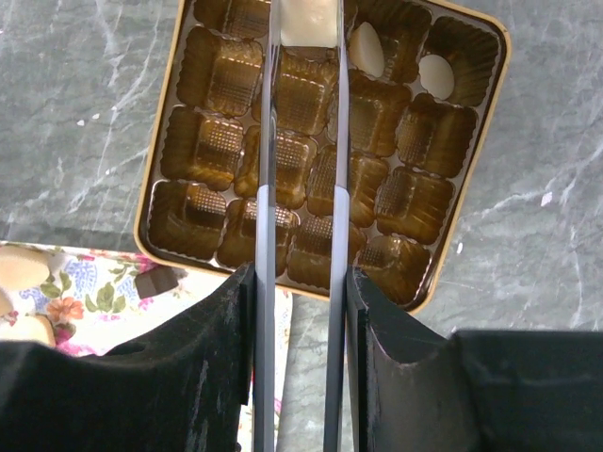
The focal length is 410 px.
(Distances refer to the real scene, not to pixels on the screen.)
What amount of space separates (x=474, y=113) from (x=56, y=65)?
0.27 metres

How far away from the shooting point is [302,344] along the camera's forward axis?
1.027 ft

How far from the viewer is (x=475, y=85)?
0.769 ft

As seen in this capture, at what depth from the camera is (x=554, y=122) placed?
289mm

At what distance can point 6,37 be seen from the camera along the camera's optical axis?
0.867 ft

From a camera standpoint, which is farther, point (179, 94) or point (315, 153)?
point (315, 153)

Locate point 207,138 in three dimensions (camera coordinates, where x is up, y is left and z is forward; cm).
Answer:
(5.6, 6.0, 26.5)

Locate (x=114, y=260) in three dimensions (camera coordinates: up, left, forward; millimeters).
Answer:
(-24, 130, 291)

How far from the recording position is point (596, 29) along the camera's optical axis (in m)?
0.28

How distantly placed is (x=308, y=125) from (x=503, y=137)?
0.485 feet

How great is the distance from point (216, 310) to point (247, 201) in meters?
0.16

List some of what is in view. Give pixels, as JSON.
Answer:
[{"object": "cream-white chocolate", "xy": [309, 21]}]

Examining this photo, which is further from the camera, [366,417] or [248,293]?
[248,293]

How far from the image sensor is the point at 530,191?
29.8cm

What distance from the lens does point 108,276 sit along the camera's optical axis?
0.962 ft

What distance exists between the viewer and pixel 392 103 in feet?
0.81

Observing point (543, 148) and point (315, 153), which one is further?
point (543, 148)

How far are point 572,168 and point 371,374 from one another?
0.979 feet
